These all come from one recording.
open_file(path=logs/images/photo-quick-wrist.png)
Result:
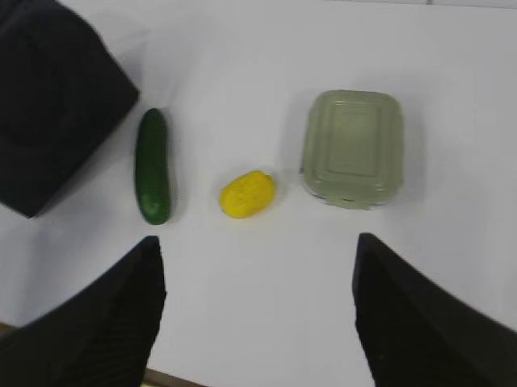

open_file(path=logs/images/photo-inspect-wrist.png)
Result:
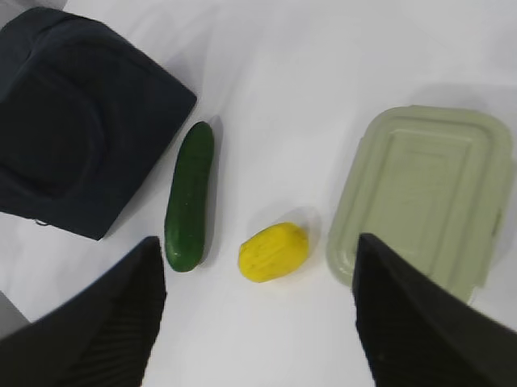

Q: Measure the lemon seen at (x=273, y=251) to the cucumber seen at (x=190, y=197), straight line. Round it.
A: 0.13 m
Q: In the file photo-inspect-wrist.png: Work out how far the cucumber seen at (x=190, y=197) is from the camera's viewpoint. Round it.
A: 0.43 m
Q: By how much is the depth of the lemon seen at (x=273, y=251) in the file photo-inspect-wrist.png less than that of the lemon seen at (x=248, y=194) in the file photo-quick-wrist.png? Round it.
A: 0.10 m
